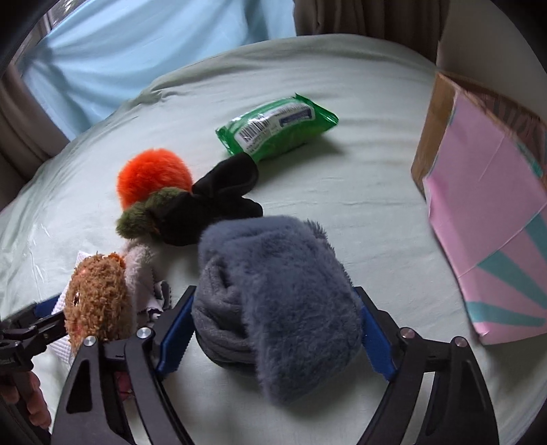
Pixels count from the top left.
grey sock in frame	true
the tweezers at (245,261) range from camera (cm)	not in this picture
